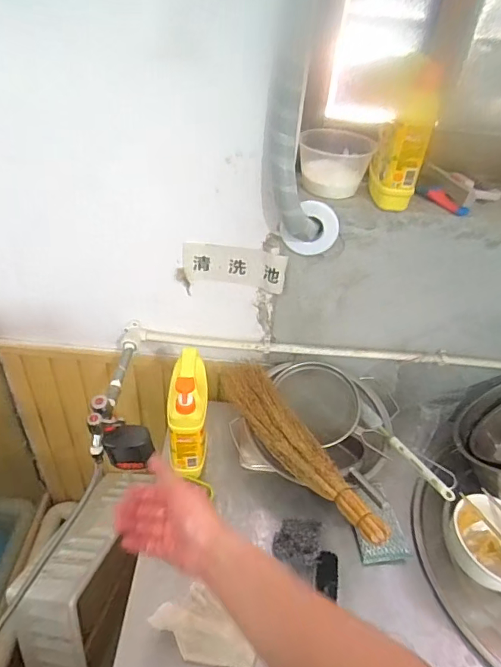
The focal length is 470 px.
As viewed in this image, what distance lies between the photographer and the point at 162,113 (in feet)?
2.488

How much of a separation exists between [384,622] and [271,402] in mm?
400

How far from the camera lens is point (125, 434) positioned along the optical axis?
89.0 cm

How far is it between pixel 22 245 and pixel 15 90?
0.277 meters

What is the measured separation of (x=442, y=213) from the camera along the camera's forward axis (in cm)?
79.7

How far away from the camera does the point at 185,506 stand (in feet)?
1.676

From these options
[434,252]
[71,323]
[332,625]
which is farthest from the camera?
[71,323]

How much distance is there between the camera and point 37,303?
3.206ft

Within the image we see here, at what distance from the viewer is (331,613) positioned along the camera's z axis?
41.8cm

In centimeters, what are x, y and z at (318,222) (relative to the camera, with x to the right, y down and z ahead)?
(11.9, -19.4, 81.3)

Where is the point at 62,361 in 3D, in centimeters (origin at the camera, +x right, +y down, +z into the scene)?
(-42.8, 6.3, 106.0)

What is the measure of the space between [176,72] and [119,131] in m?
0.140

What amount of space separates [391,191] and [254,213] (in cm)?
23.0

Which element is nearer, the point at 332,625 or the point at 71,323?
the point at 332,625

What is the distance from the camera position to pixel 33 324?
1.004 meters

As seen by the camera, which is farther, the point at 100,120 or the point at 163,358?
the point at 163,358

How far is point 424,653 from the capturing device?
2.270ft

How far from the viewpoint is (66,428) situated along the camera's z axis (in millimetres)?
1222

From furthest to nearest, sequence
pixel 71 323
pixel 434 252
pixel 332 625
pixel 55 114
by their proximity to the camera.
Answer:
pixel 71 323 > pixel 434 252 > pixel 55 114 > pixel 332 625

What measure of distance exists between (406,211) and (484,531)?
0.560 meters

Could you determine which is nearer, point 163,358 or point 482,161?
point 482,161

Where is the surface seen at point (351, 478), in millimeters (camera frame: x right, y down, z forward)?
(179, 256, 821)

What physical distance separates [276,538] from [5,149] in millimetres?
802
